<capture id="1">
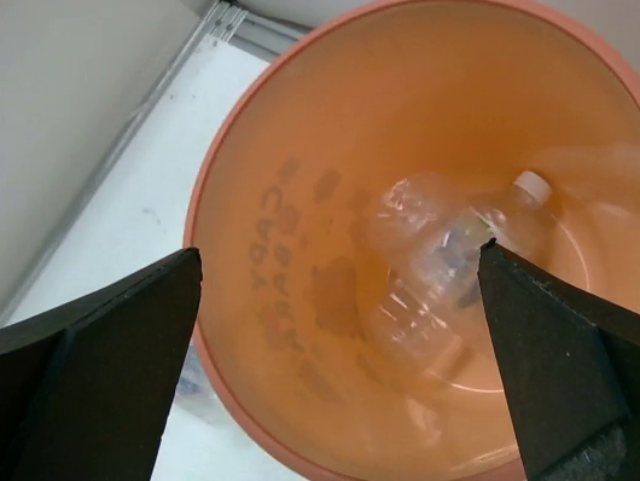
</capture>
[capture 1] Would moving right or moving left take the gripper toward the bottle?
Right

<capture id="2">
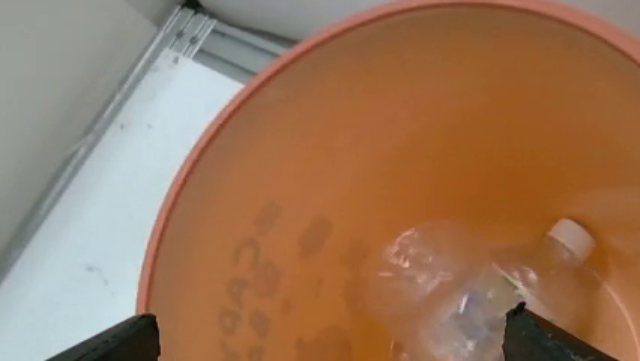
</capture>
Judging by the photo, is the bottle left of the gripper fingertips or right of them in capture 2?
Right

